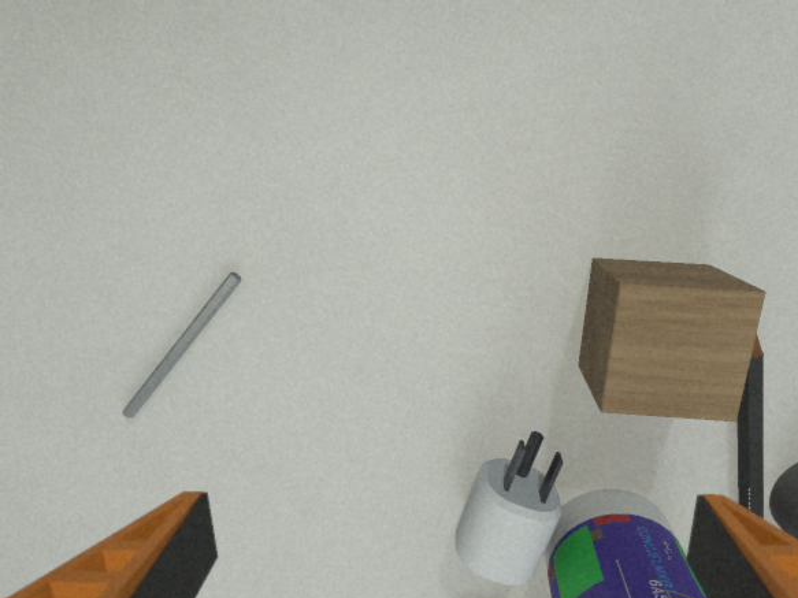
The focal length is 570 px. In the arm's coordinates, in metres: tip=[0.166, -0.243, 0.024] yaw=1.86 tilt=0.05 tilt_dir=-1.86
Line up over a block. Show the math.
Block: pixel (668, 338)
Going straight down, the gripper lands at: (460, 361)
Offset right in the image: about 0.057 m
Offset up in the image: about 0.022 m
Image right, in the arm's axes = (cos(yaw), sin(yaw)) = (cos(1.86), sin(1.86)) = (-0.285, 0.958)
Image up, in the arm's axes = (-sin(yaw), cos(yaw)) = (-0.958, -0.285)
Move = offset right * image right + offset up * image up = 0.057 * (-0.285, 0.958) + 0.022 * (-0.958, -0.285) = (-0.037, 0.048) m
New position = tip + move = (0.166, -0.243) + (-0.037, 0.048) = (0.129, -0.195) m
Length of the move = sqrt((-0.037)^2 + 0.048^2) = 0.061 m
Already lined up (within 0.02 m)? 0.061 >= 0.02, so no
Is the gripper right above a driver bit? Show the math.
Driver bit: pixel (182, 344)
Going straight down, the gripper lands at: (460, 361)
Offset right in the image: about -0.097 m
Offset up in the image: about 0.007 m
Image right, in the arm's axes = (cos(yaw), sin(yaw)) = (cos(1.86), sin(1.86)) = (-0.285, 0.958)
Image up, in the arm's axes = (-sin(yaw), cos(yaw)) = (-0.958, -0.285)
Move = offset right * image right + offset up * image up = -0.097 * (-0.285, 0.958) + 0.007 * (-0.958, -0.285) = (0.021, -0.095) m
New position = tip + move = (0.166, -0.243) + (0.021, -0.095) = (0.187, -0.338) m
Length of the move = sqrt(0.021^2 + (-0.095)^2) = 0.097 m
Lined up (within 0.02 m)? 0.097 >= 0.02, so no
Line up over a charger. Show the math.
Charger: pixel (509, 516)
Going straight down, the gripper lands at: (460, 361)
Offset right in the image: about 0.016 m
Offset up in the image: about -0.040 m
Image right, in the arm's axes = (cos(yaw), sin(yaw)) = (cos(1.86), sin(1.86)) = (-0.285, 0.958)
Image up, in the arm's axes = (-sin(yaw), cos(yaw)) = (-0.958, -0.285)
Move = offset right * image right + offset up * image up = 0.016 * (-0.285, 0.958) + (-0.040) * (-0.958, -0.285) = (0.034, 0.027) m
New position = tip + move = (0.166, -0.243) + (0.034, 0.027) = (0.200, -0.216) m
Length of the move = sqrt(0.034^2 + 0.027^2) = 0.043 m
Already lined up (within 0.02 m)? 0.043 >= 0.02, so no
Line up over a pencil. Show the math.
Pencil: pixel (752, 437)
Going straight down, the gripper lands at: (460, 361)
Offset right in the image: about 0.099 m
Offset up in the image: about -0.023 m
Image right, in the arm's axes = (cos(yaw), sin(yaw)) = (cos(1.86), sin(1.86)) = (-0.285, 0.958)
Image up, in the arm's axes = (-sin(yaw), cos(yaw)) = (-0.958, -0.285)
Move = offset right * image right + offset up * image up = 0.099 * (-0.285, 0.958) + (-0.023) * (-0.958, -0.285) = (-0.006, 0.101) m
New position = tip + move = (0.166, -0.243) + (-0.006, 0.101) = (0.160, -0.142) m
Length of the move = sqrt((-0.006)^2 + 0.101^2) = 0.101 m
Already lined up (within 0.02 m)? 0.101 >= 0.02, so no
